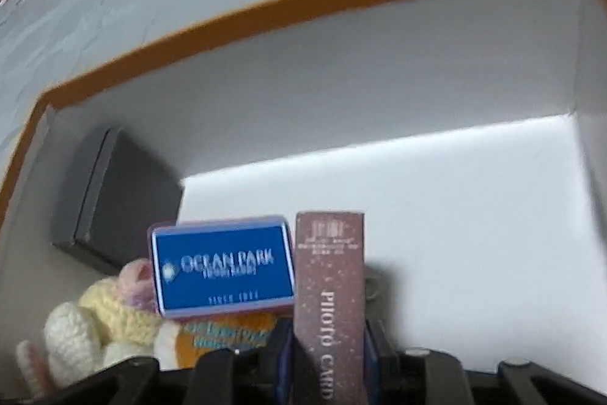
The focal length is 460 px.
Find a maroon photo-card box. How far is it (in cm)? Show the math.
Pixel: (329, 300)
Opposite edges: (293, 330), (365, 328)
Size in the image = √((365 − 293)² + (330 − 328)²) = 72 px
Real size ≈ 2.1 cm
Distance from the camera = focal length × real size ÷ size in the image = 460 × 2.1 ÷ 72 = 13.4 cm
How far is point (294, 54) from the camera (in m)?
0.21
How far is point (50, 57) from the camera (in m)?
0.50
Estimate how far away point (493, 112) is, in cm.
24.0
